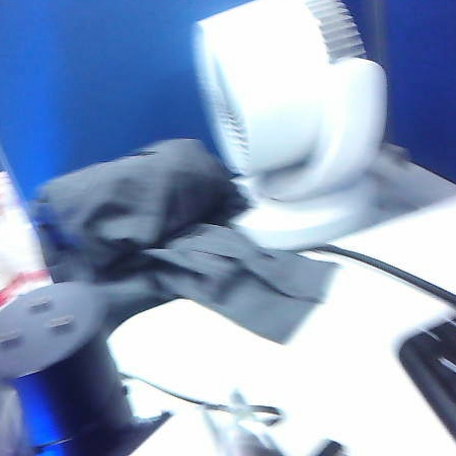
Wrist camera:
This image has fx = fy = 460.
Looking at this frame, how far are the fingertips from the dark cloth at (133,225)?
Around 40.5 centimetres.

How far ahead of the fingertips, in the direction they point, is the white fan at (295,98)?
Around 40.3 centimetres.

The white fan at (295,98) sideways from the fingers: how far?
Right 13.8 centimetres.

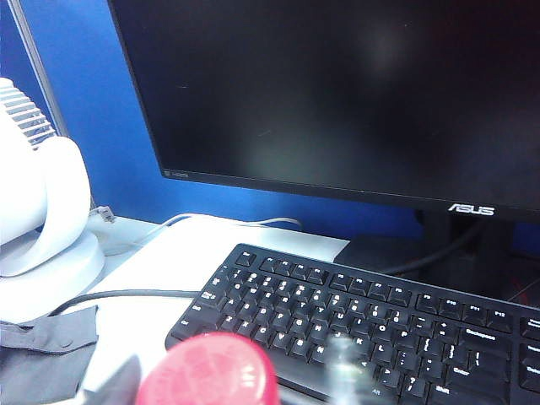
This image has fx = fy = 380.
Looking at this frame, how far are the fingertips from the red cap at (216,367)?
Around 0.8 centimetres.

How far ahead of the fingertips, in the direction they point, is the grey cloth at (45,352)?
Around 17.9 centimetres.

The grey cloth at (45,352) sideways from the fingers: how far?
Left 22.1 centimetres.

